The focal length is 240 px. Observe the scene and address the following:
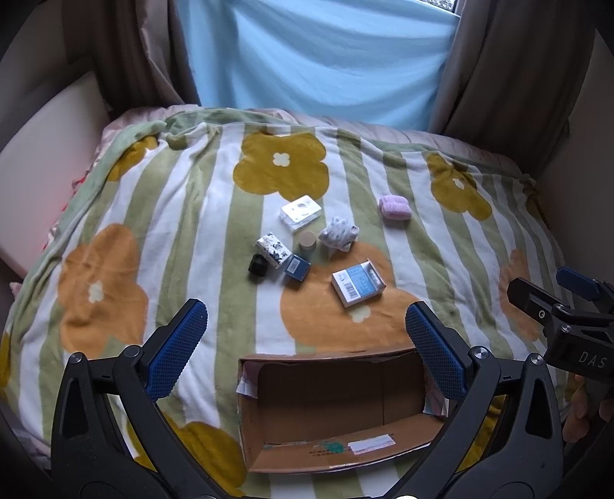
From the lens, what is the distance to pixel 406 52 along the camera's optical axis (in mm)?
659

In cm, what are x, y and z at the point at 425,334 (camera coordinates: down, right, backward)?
(4.1, 5.1, -8.8)

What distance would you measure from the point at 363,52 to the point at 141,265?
3.433 feet

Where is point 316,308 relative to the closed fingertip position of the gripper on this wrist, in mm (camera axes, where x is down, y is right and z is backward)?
(96, 17, -308)

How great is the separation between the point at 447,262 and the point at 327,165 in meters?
0.403

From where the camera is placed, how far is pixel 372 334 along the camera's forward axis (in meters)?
0.406

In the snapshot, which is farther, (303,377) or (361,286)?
(361,286)

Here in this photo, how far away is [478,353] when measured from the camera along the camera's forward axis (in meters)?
0.063

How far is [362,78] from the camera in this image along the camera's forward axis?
826 mm

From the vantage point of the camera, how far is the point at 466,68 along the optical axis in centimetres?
55.4

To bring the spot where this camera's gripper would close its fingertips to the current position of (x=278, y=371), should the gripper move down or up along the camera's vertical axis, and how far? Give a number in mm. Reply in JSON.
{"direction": "down", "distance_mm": 189}

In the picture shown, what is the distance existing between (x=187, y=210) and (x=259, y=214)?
17.4cm

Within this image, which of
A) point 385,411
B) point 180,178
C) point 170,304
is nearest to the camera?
point 385,411

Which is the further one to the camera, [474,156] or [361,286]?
[474,156]

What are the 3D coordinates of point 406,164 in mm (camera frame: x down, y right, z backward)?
(-233, 307, -667)

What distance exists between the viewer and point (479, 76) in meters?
0.546

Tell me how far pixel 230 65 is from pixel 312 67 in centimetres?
37.9

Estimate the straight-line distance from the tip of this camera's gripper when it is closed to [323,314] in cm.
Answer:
31.9

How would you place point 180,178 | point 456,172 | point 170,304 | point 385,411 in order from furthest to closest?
point 456,172 → point 180,178 → point 170,304 → point 385,411

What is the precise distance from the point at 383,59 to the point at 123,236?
107.3cm

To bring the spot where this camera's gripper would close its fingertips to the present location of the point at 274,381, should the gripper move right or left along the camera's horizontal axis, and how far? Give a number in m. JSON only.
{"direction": "left", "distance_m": 0.056}

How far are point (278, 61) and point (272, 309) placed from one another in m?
0.978

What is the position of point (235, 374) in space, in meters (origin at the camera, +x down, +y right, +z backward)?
(0.235, -0.126, -0.353)

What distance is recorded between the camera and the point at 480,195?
0.623 m

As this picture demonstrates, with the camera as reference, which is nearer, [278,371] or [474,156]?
[278,371]

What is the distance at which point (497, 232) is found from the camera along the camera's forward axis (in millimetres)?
543

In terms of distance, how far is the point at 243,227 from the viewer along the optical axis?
1.659 feet
